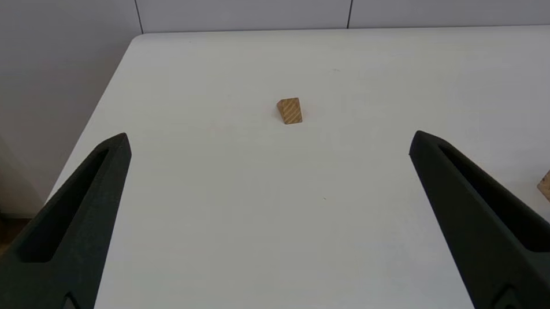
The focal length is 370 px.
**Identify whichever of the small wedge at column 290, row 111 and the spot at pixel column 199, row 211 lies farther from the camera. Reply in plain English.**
Comparing how far the small wedge at column 290, row 111 and the spot at pixel column 199, row 211 are from the camera, the farther is the small wedge at column 290, row 111.

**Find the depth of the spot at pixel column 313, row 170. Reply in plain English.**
The z-distance from the camera to the spot at pixel column 313, row 170 is 448 millimetres.

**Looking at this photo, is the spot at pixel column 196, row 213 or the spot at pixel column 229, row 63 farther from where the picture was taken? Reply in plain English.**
Comparing the spot at pixel column 196, row 213 with the spot at pixel column 229, row 63, the object at greater depth is the spot at pixel column 229, row 63.

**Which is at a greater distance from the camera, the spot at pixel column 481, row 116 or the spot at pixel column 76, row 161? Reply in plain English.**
In this photo, of the spot at pixel column 481, row 116 and the spot at pixel column 76, row 161, the more distant one is the spot at pixel column 481, row 116.

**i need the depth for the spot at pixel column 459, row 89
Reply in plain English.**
The spot at pixel column 459, row 89 lies at roughly 584 millimetres from the camera.

